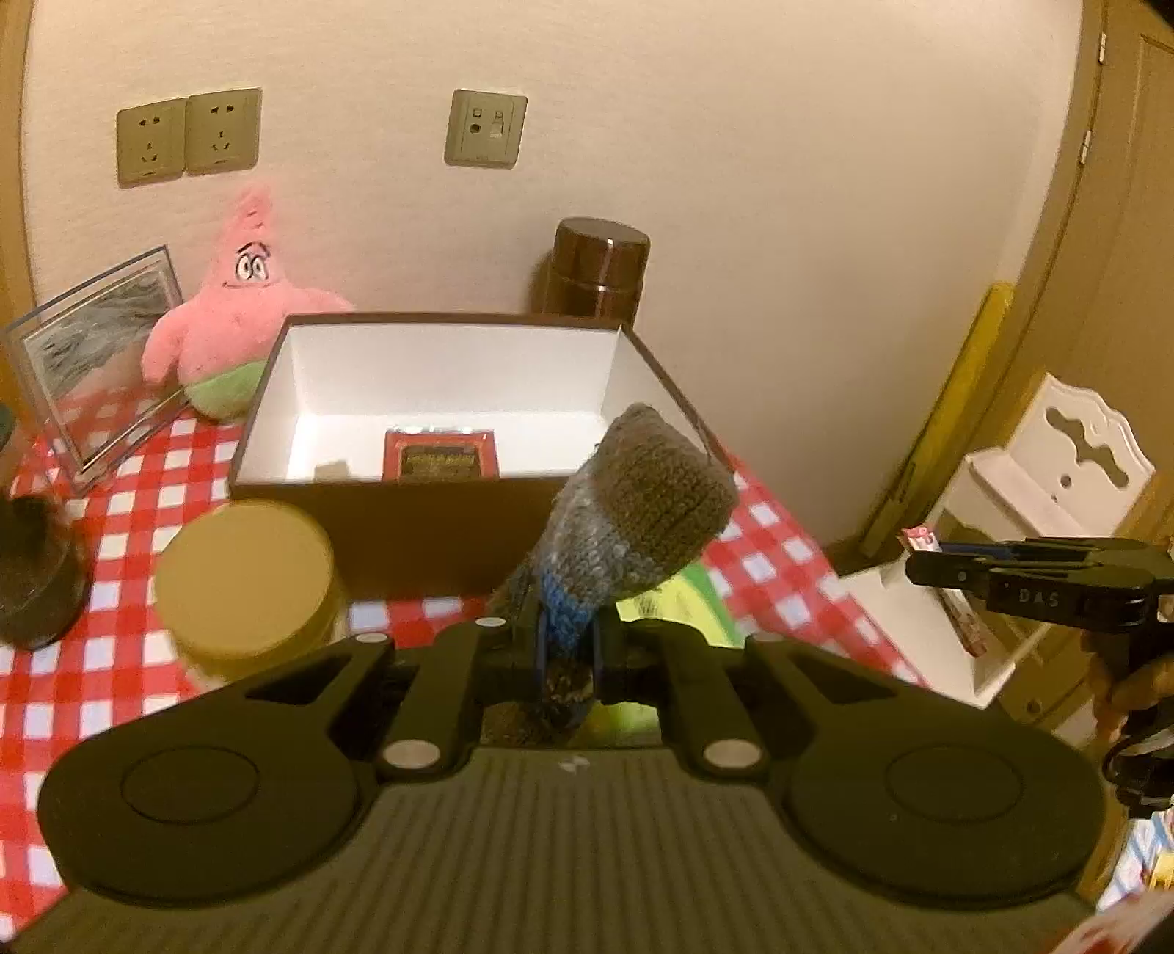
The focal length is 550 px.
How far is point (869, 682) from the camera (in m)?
0.071
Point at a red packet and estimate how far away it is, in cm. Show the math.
Position in the image: (434, 455)
Opposite edges: (384, 455), (495, 456)
Size in the image = sqrt((495 - 384)**2 + (456 - 455)**2) = 111 px
Real size ~ 10.8 cm
Depth = focal length * real size / size in the image = 550 * 10.8 / 111 = 53.5 cm
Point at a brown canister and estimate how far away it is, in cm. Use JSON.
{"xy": [246, 584], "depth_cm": 21.0}
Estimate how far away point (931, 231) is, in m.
0.934
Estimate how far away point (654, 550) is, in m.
0.099
